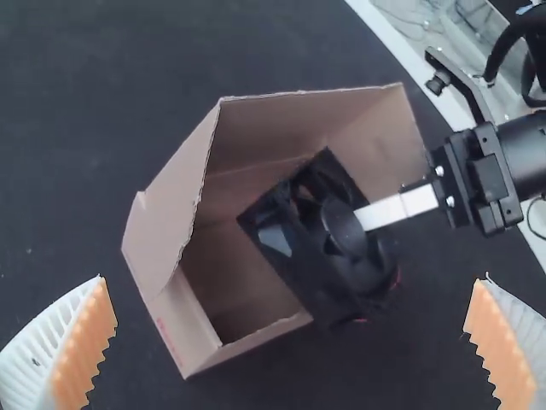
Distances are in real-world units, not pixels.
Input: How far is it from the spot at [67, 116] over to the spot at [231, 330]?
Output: approximately 27.8cm
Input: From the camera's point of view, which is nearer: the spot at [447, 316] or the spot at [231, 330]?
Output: the spot at [231, 330]
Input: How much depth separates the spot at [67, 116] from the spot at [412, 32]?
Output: approximately 314.7cm
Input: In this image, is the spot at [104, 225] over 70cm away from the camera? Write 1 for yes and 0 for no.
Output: 0
